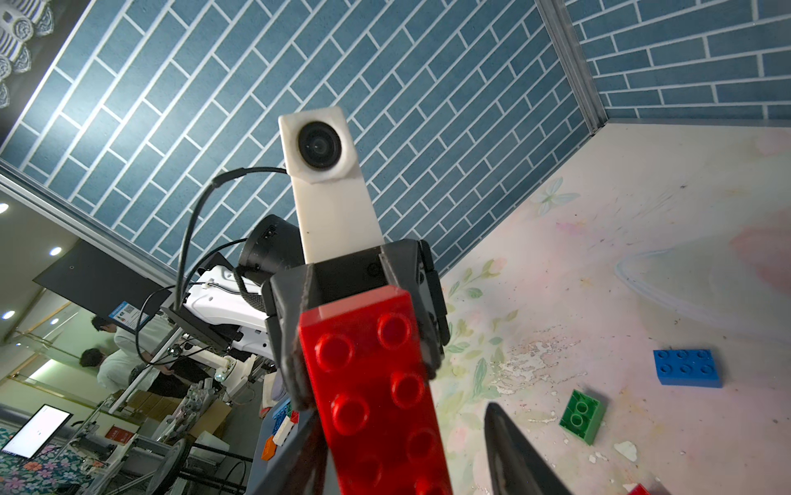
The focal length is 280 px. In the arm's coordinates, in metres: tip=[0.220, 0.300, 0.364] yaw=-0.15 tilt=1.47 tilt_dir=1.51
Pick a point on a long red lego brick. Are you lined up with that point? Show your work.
Long red lego brick: at (373, 386)
Where the gripper would land if lowered vertically: below the image
Error right in the image ≈ 0.012 m
Error up in the image ≈ -0.008 m, after correcting for the viewing angle (in raw pixels, the point is above the landing spot)
Image right, in the arm's axes = (cos(yaw), sin(yaw)) = (cos(-0.15), sin(-0.15)) = (0.989, -0.149)
Image up, in the arm's axes = (-sin(yaw), cos(yaw)) = (0.149, 0.989)
Move = error right · image right + error up · image up = 0.012 · (0.989, -0.149) + (-0.008) · (0.149, 0.989) = (0.011, -0.010) m
New position = tip + move = (0.220, 0.300) + (0.011, -0.010) = (0.231, 0.290) m
Length of the move = √(0.011² + (-0.010)²) = 0.015 m
Lined up (within 0.02 m)? 0.015 < 0.02, so yes
